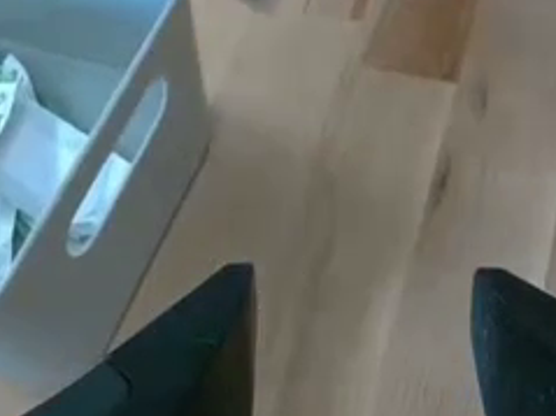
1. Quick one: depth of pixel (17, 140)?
The camera is 27.3cm from pixel (17, 140).
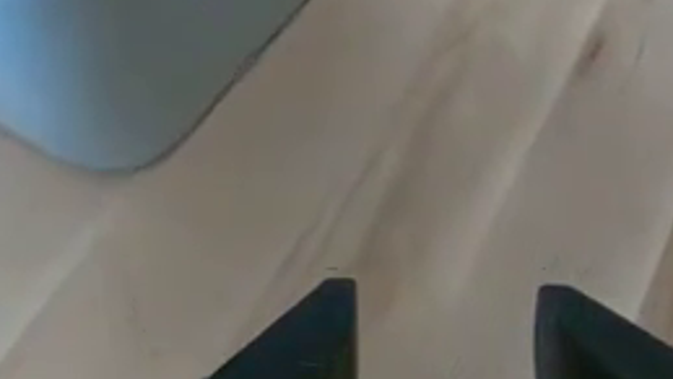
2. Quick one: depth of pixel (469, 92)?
The camera is 25.0cm from pixel (469, 92).
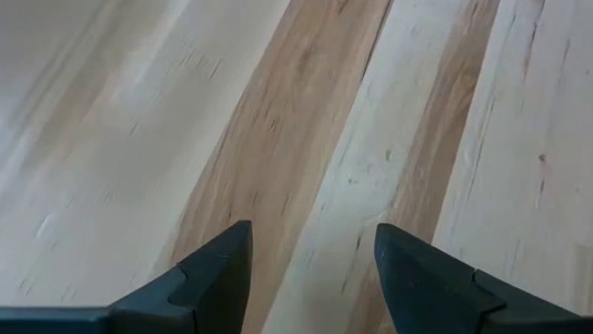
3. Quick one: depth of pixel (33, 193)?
The camera is 13.4cm from pixel (33, 193).
